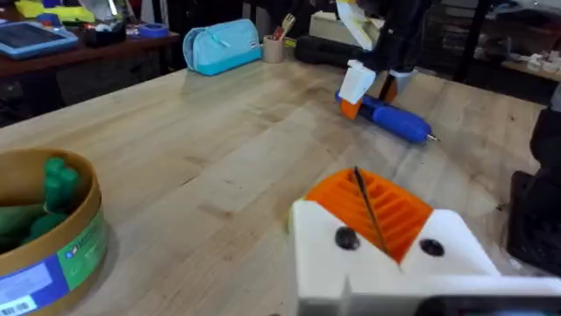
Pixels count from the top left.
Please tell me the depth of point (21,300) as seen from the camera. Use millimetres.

237

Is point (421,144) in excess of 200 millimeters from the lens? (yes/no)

yes

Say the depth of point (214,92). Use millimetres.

638

